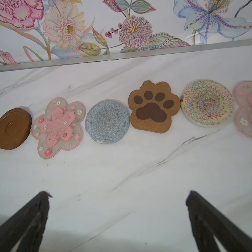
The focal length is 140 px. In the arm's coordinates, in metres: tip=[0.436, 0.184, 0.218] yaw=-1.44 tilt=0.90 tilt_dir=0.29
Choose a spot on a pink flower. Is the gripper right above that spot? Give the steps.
Pink flower: at (58, 128)
Going straight down, the gripper lands at: (136, 190)
Error right in the image ~ -0.191 m
Error up in the image ~ 0.137 m
Image right, in the arm's axes = (cos(yaw), sin(yaw)) = (cos(-1.44), sin(-1.44)) = (0.130, -0.991)
Image up, in the arm's axes = (-sin(yaw), cos(yaw)) = (0.991, 0.130)
Move = error right * image right + error up * image up = -0.191 * (0.130, -0.991) + 0.137 * (0.991, 0.130) = (0.111, 0.207) m
New position = tip + move = (0.436, 0.184) + (0.111, 0.207) = (0.547, 0.391) m
Distance to move = sqrt(0.111**2 + 0.207**2) = 0.235 m
Lined up (within 0.02 m)? 0.235 >= 0.02, so no
